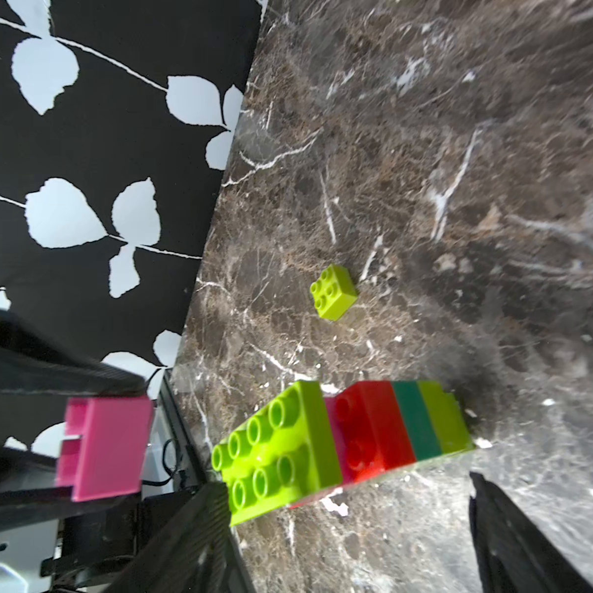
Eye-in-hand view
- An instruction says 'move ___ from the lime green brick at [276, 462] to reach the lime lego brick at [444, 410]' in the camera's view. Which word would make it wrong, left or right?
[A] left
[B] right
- A
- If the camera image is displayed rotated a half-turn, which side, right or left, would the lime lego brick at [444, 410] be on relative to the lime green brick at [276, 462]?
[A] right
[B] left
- B
